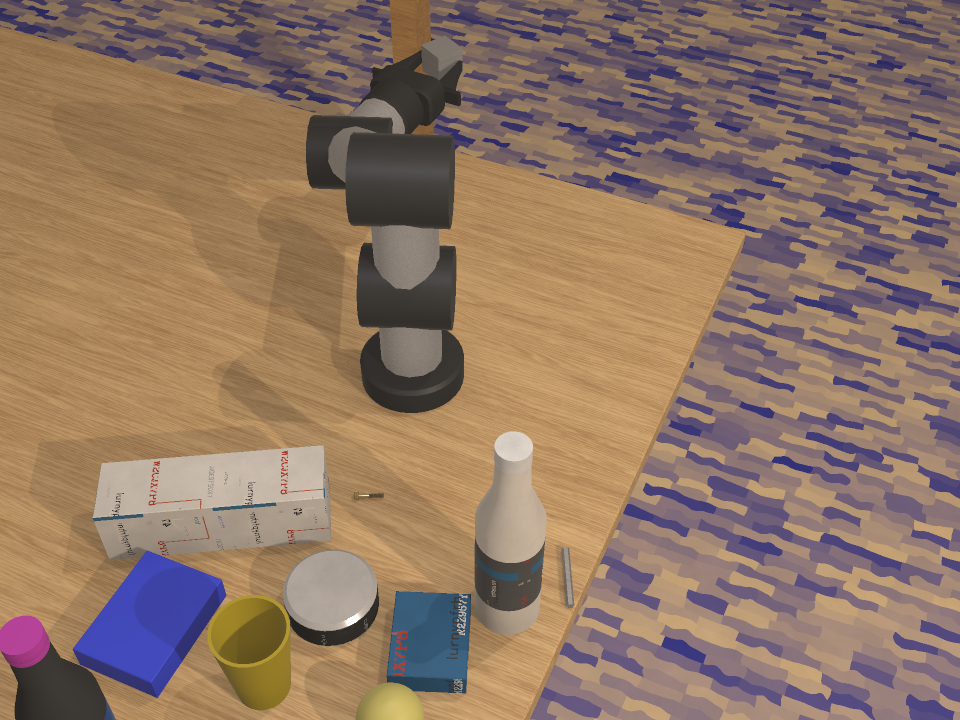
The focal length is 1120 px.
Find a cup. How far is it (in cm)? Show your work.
Location: (253, 641)
Edge pixels: (248, 595), (248, 707)
Size in pixels = 707 − 595 = 112 px
Physical size ≈ 9.8 cm
Depth = focal length × physical size / size in pixels = 1120 × 9.8 / 112 = 98.0 cm
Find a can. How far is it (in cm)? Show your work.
Location: (331, 597)
Edge pixels: (283, 598), (378, 598)
Size in pixels = 378 − 283 = 95 px
Physical size ≈ 8.5 cm
Depth = focal length × physical size / size in pixels = 1120 × 8.5 / 95 = 100.2 cm
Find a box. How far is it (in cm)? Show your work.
Location: (430, 641)
Edge pixels: (426, 691), (431, 593)
Size in pixels = √((431 − 426)² + (691 − 593)²) = 98 px
Physical size ≈ 8.8 cm
Depth = focal length × physical size / size in pixels = 1120 × 8.8 / 98 = 100.6 cm
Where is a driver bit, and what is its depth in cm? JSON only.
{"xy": [567, 577], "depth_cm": 104.9}
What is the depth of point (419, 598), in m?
1.01
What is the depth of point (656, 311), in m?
1.31
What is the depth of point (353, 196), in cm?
100.7
